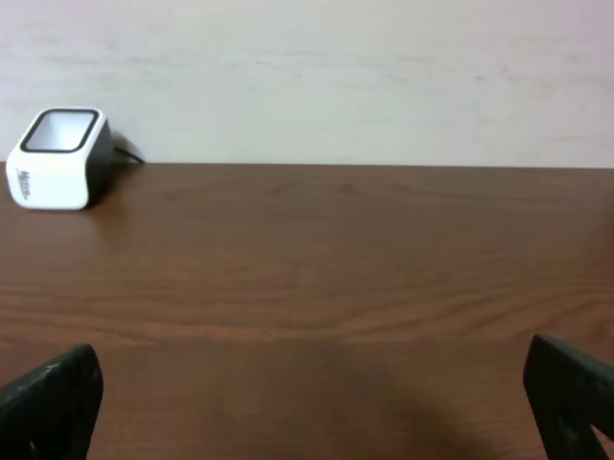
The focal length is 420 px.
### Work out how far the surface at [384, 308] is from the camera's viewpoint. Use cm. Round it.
About 35 cm.

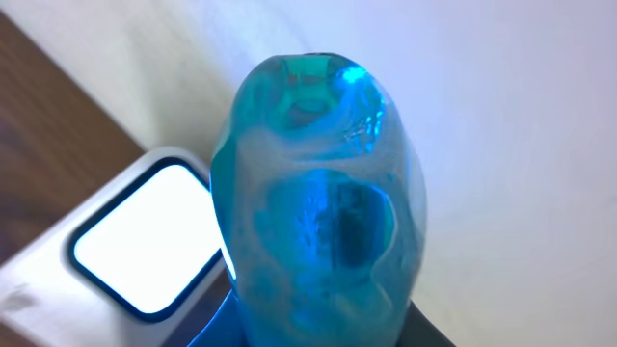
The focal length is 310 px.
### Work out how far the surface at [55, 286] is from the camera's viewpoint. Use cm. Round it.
About 14 cm.

